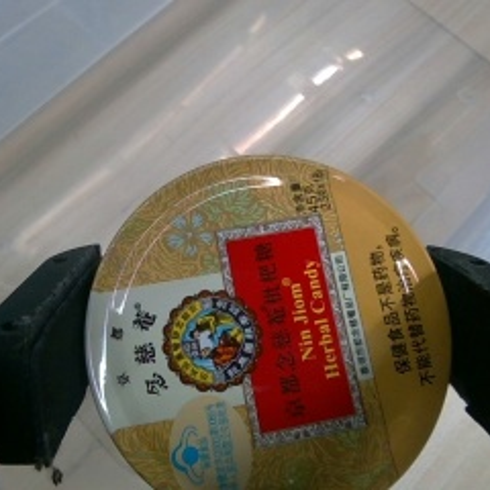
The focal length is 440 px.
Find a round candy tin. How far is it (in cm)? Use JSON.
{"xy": [268, 333], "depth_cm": 7.8}
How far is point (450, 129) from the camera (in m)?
0.254
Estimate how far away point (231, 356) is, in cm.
7.8
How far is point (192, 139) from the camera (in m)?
0.250
